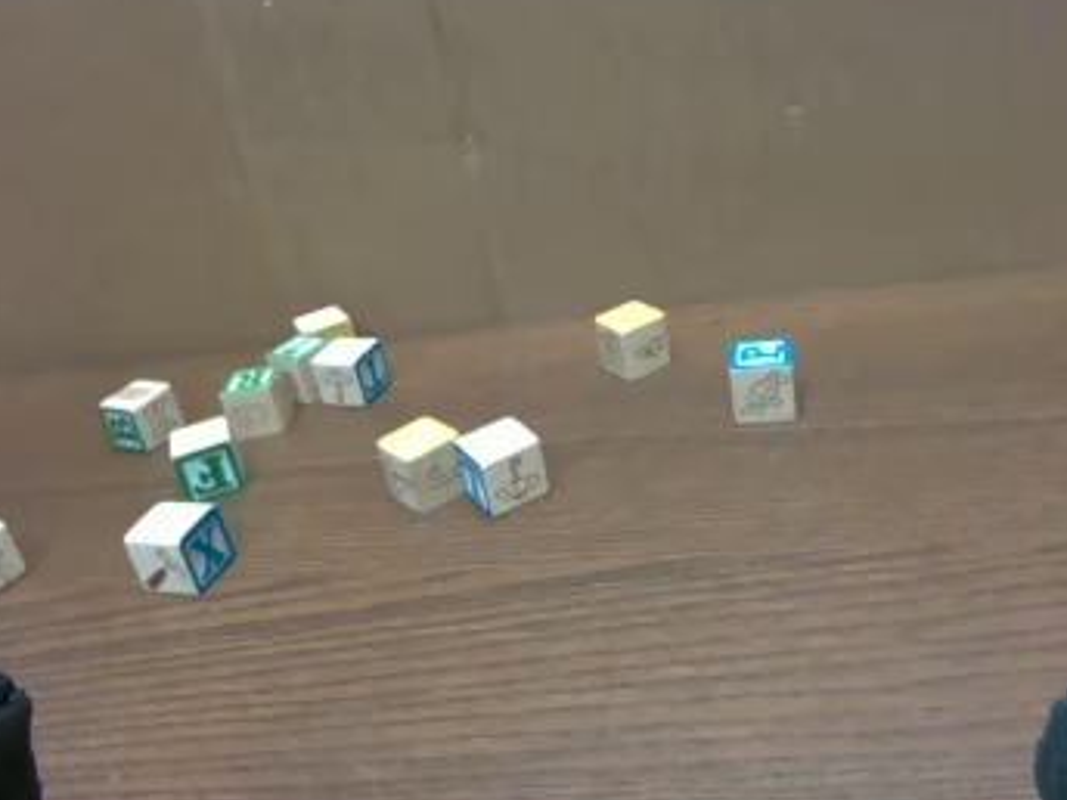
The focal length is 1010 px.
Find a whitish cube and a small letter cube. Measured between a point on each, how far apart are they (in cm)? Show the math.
Whitish cube: at (504, 475), depth ≈ 45.2 cm
Small letter cube: at (761, 355), depth ≈ 48.2 cm
Difference in the image plane ≈ 13.3 cm
Depth difference = 48.2 - 45.2 = 3.0 cm
Total distance = sqrt(difference in the image plane^2 + depth difference^2) = sqrt(13.3^2 + 3.0^2) = 13.6 cm
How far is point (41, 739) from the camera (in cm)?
37.8
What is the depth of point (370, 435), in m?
0.550
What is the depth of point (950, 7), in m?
0.535
